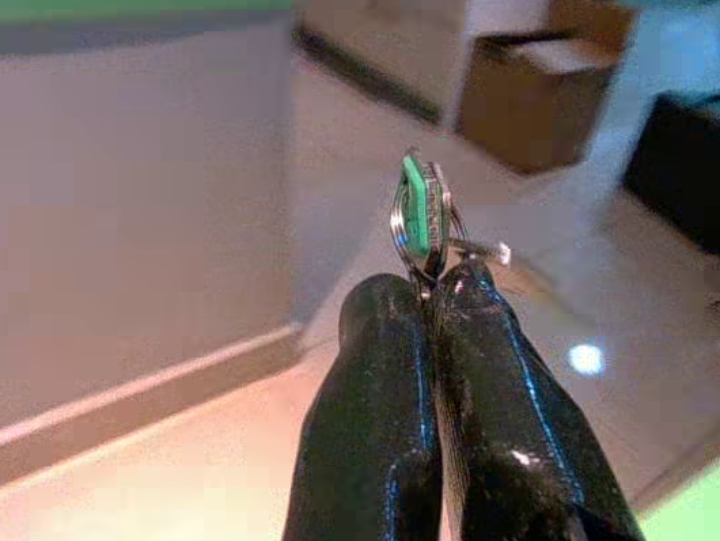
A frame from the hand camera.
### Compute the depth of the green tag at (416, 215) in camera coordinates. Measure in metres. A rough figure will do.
The green tag at (416, 215) sits about 0.10 metres away.

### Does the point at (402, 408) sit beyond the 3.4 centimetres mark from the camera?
yes

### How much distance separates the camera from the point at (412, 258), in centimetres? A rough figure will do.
Somewhere near 10 centimetres.

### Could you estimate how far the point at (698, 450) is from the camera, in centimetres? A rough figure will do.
Close to 87 centimetres.

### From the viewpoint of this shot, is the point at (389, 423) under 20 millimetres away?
no

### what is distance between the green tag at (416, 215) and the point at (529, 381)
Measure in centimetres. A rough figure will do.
About 4 centimetres.

